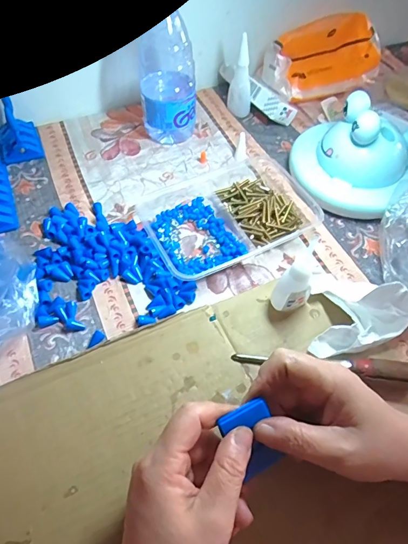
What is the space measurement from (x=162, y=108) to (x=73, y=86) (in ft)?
0.479

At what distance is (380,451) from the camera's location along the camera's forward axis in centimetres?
24.1

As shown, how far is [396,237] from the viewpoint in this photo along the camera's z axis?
367 millimetres

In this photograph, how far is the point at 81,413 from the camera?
30.2 centimetres

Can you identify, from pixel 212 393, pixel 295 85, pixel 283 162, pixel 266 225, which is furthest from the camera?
pixel 295 85

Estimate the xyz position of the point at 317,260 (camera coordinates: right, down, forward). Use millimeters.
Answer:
(115, -12, 399)

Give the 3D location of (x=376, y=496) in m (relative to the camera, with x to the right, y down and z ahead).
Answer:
(0.124, 0.161, 0.282)

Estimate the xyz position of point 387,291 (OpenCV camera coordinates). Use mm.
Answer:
(146, 16, 314)

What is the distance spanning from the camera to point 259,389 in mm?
256

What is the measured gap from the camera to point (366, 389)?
0.253 meters

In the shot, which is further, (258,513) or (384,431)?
(258,513)

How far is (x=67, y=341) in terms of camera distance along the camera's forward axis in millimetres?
339

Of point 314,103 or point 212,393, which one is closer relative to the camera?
point 212,393

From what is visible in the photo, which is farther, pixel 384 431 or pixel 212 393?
pixel 212 393

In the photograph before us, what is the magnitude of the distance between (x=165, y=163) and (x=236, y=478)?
14.16 inches

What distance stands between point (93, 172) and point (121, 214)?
80mm

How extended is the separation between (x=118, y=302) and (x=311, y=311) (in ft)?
0.584

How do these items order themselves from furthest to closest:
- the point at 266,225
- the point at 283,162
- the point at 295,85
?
1. the point at 295,85
2. the point at 283,162
3. the point at 266,225

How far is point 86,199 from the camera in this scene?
0.439 m

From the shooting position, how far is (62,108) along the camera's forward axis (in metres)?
0.527

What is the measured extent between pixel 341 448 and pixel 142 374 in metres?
0.161

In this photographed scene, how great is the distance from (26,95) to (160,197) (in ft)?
0.797

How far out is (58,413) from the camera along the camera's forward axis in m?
0.300
